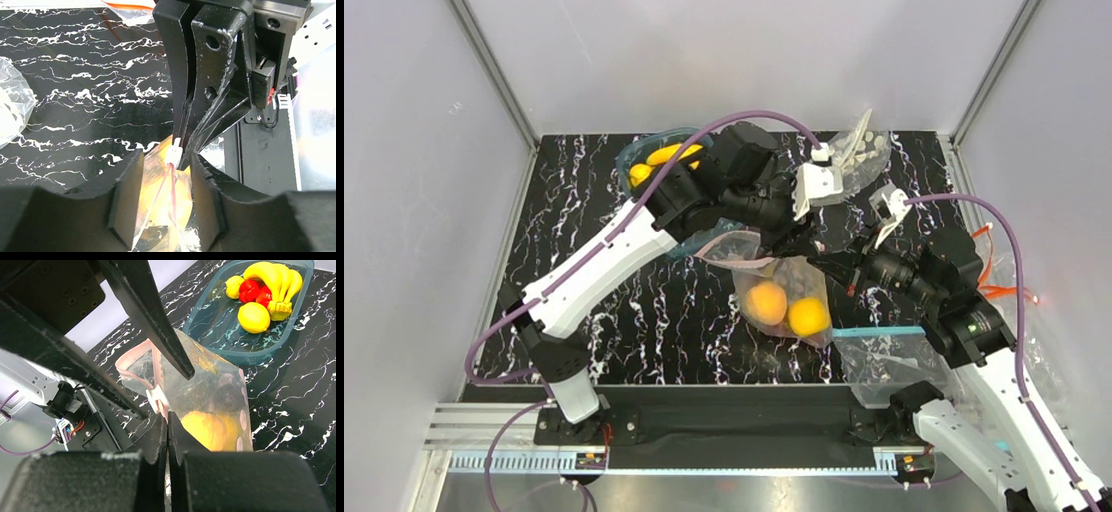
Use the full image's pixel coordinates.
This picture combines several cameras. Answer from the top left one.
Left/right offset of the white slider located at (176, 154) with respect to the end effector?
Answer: 8 millimetres to the right
